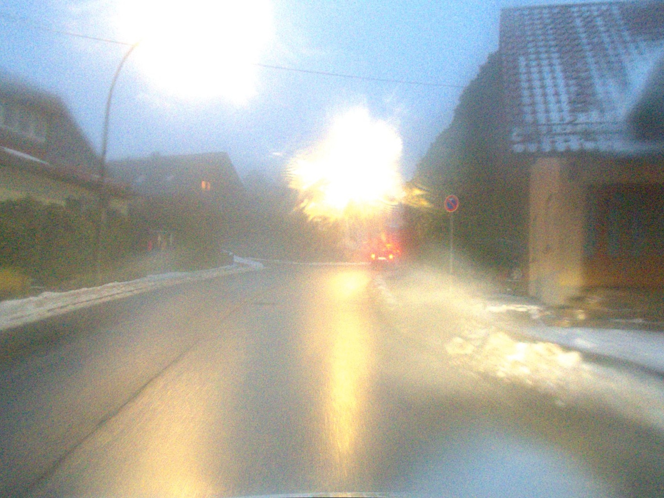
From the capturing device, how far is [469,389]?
24.6 ft

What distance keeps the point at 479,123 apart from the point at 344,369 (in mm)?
21137

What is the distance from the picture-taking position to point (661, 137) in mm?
11587

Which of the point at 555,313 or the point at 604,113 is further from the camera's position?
the point at 555,313

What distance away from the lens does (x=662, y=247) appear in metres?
13.4

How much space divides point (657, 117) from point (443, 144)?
16.2 metres

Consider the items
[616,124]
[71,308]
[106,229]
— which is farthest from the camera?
[106,229]

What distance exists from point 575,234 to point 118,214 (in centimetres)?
1731

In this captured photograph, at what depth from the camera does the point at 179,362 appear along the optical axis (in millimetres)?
8552

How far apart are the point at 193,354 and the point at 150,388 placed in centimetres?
204

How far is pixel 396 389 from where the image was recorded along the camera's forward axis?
7.41 meters

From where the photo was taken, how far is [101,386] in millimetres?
7202

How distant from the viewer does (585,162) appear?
1357cm

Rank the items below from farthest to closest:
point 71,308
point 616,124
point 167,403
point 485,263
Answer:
point 485,263 > point 71,308 > point 616,124 > point 167,403

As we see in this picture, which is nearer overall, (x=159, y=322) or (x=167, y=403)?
(x=167, y=403)

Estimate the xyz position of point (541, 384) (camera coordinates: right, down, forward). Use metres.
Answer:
(2.33, 1.44, 7.48)

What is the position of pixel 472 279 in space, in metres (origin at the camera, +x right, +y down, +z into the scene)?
(3.77, 0.79, 18.04)

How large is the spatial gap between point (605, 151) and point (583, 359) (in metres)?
5.00

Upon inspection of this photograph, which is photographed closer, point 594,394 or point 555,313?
point 594,394

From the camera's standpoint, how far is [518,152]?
11.8 meters

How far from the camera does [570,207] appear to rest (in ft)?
44.6

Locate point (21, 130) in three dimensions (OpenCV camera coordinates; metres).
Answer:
(-9.84, -3.58, 21.21)

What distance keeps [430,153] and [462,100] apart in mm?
2527
